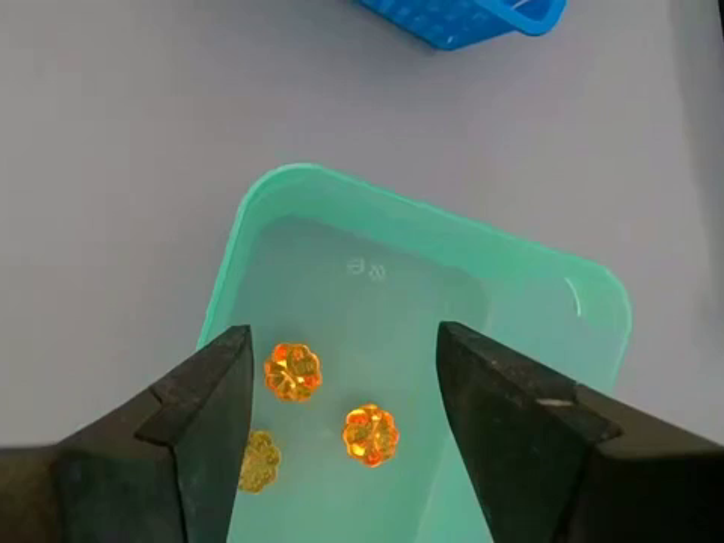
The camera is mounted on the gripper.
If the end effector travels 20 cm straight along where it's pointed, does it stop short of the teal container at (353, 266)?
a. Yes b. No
b
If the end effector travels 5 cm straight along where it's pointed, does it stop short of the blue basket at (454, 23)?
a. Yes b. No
a
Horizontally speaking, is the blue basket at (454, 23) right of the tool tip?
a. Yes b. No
a
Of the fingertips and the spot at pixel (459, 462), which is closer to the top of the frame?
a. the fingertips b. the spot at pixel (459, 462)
a
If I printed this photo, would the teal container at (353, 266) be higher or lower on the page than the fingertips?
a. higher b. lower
a
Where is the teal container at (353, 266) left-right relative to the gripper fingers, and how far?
0.013 m right.
